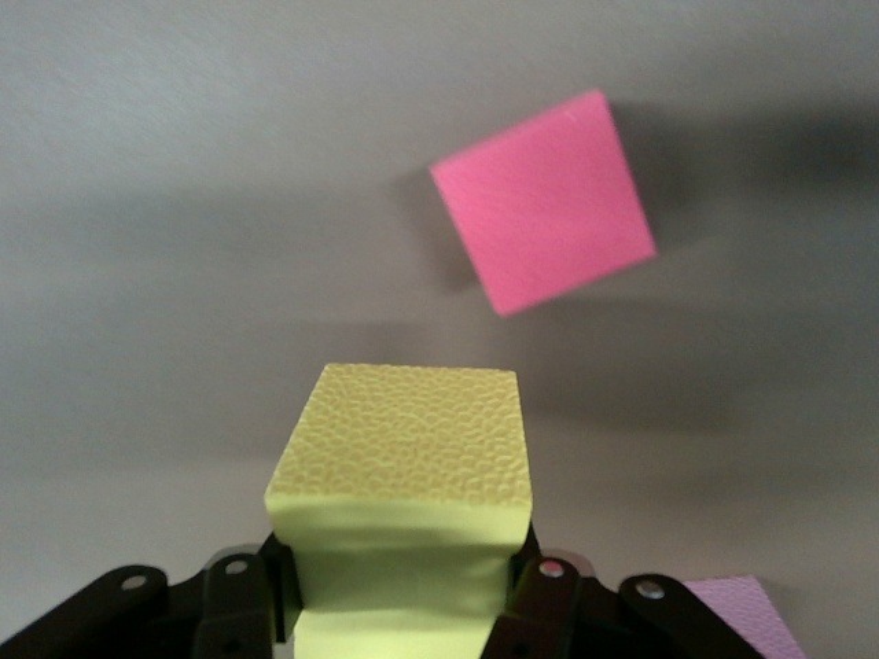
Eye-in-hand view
If the image were flipped so that up becomes down, which side of the yellow block located at [398, 497] would the hot pink block located at [541, 195] be on, right or left? Format: JSON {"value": "right"}
If fog creeps into the image from the bottom edge, which of the yellow block located at [398, 497] or the hot pink block located at [541, 195] is swallowed first? Format: JSON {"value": "the yellow block"}
Turn this photo 90° to the right: does the yellow block located at [398, 497] end up above or below the hot pink block located at [541, 195]? Format: JSON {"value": "above"}
Measuring distance in pixels from the image's bottom edge, which of the hot pink block located at [541, 195] or the yellow block located at [398, 497] is closer? Format: JSON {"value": "the yellow block"}
Suppose the lens is sharp at the distance of the yellow block located at [398, 497]. Is the hot pink block located at [541, 195] blurry from being behind the focus or in front of the focus? Format: JSON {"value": "behind the focus"}
